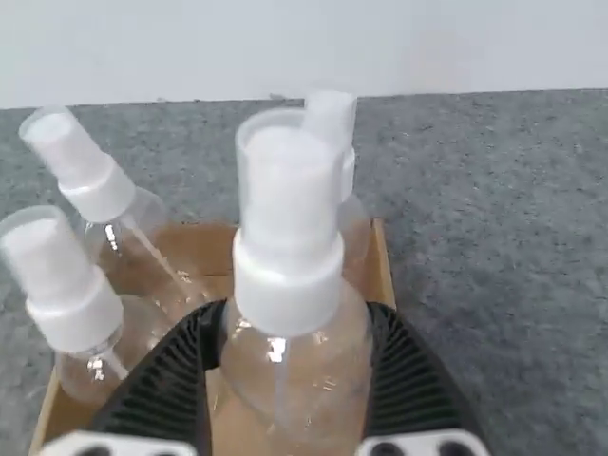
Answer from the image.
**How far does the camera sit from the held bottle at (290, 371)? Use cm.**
10.0 centimetres

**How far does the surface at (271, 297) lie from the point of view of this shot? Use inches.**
3.6 inches

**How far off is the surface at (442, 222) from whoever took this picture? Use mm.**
299 millimetres

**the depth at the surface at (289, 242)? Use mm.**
88 millimetres

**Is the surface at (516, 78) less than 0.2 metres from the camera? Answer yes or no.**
no

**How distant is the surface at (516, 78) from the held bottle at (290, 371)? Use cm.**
36.0 centimetres

